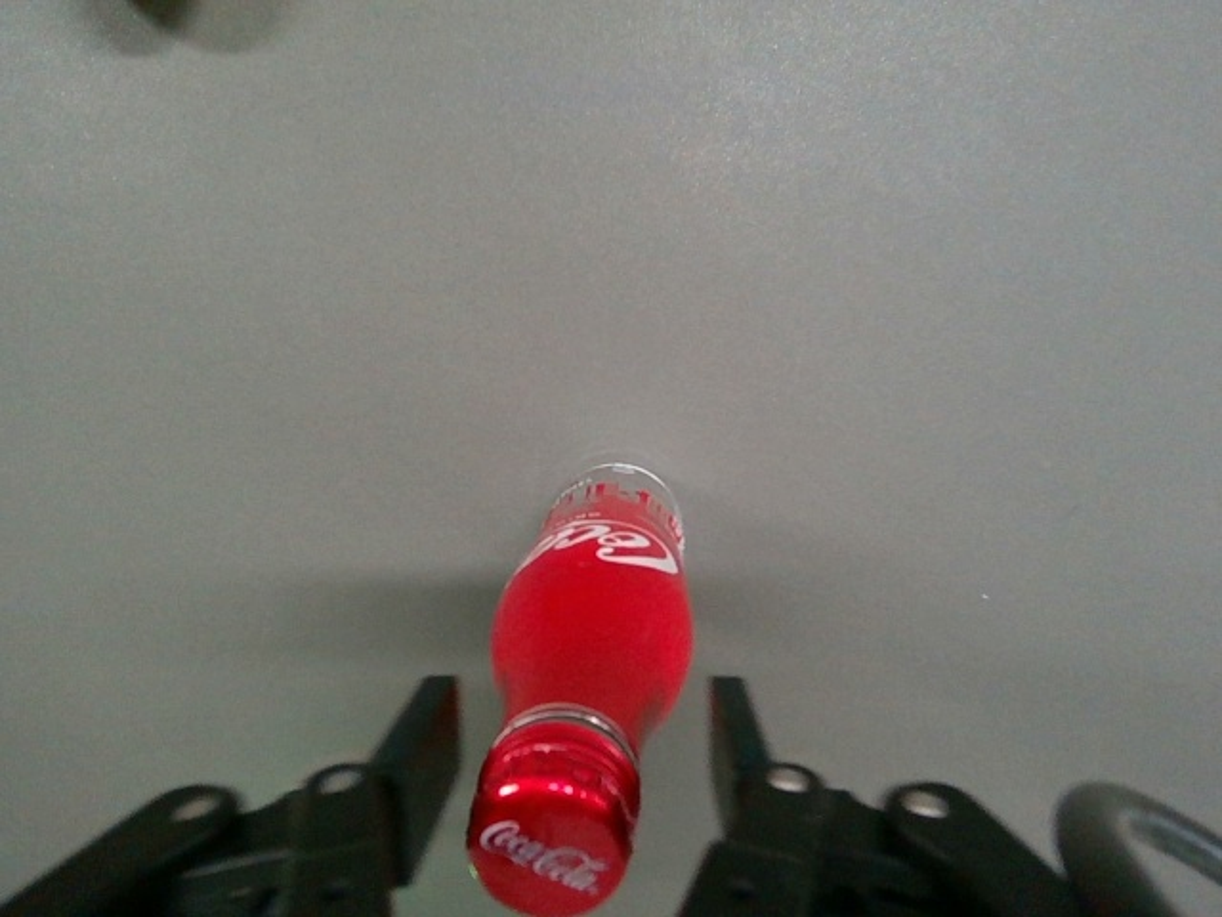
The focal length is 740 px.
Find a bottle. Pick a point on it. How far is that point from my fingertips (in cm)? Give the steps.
Where the fingertips would meet: at (573, 712), depth ~ 15.5 cm
Bottle: at (592, 625), depth ~ 15.2 cm
Ahead = object depth - fingertip depth = 15.2 - 15.5 = -0.3 cm
Right of the fingertips ~ 0.4 cm
Down from the fingertips ~ -1.9 cm
Total distance = sqrt(ahead**2 + right**2 + down**2) = sqrt((-0.3)**2 + 0.4**2 + (-1.9)**2) = 2.0 cm
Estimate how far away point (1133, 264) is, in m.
0.274
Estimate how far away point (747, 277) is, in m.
0.278
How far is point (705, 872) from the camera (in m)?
0.079
